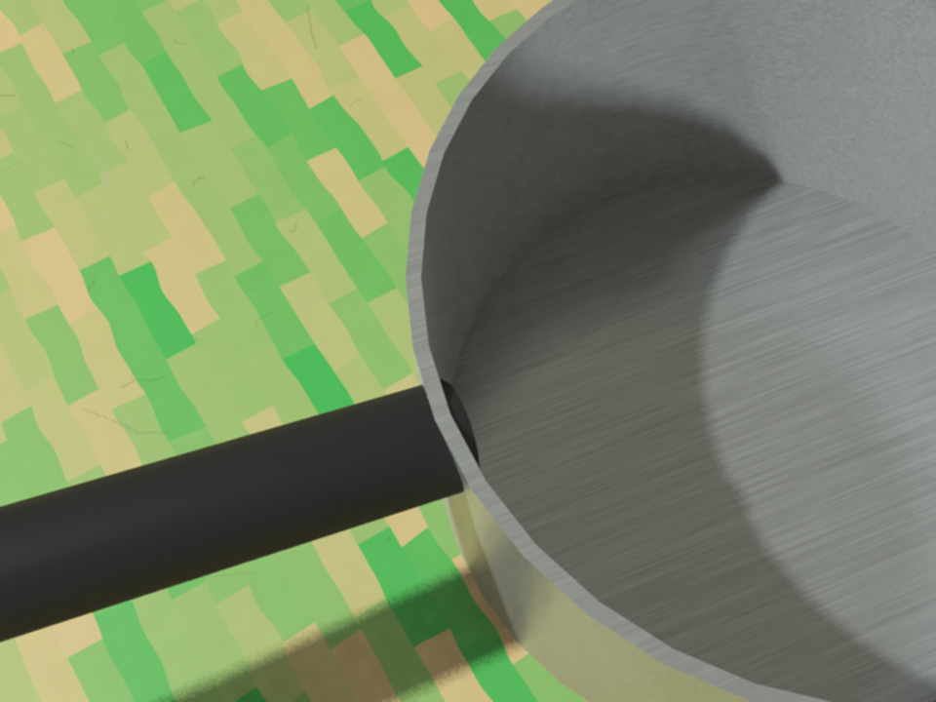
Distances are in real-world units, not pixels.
Let me check the distance from point x=488, y=192 to point x=564, y=169.
Approx. 3.7 centimetres
Camera distance of point x=768, y=362?
Approx. 30.8 centimetres
Distance from camera to point x=411, y=276: does it exceed 10 centimetres?
Yes
Camera distance of point x=783, y=187?
Approx. 33.1 centimetres
